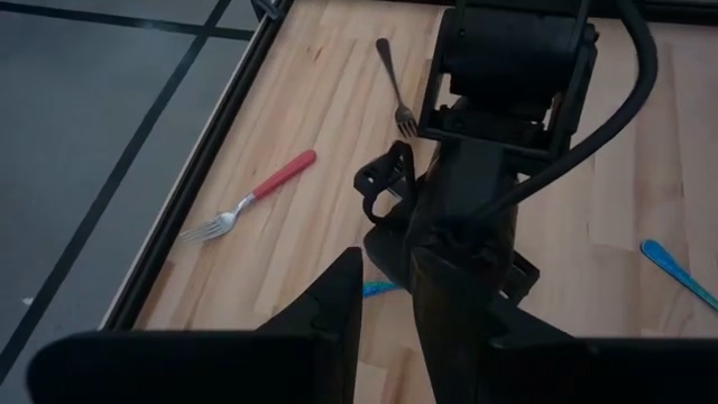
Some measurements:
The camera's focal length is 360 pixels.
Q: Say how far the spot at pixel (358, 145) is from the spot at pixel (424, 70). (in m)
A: about 0.155 m
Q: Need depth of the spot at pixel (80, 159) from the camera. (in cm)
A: about 163.4 cm
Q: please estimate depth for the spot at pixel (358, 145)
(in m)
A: about 0.482 m
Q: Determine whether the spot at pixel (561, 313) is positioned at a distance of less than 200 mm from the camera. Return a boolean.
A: false
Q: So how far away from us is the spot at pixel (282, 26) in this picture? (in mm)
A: about 596 mm
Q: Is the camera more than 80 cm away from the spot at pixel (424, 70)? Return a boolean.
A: false
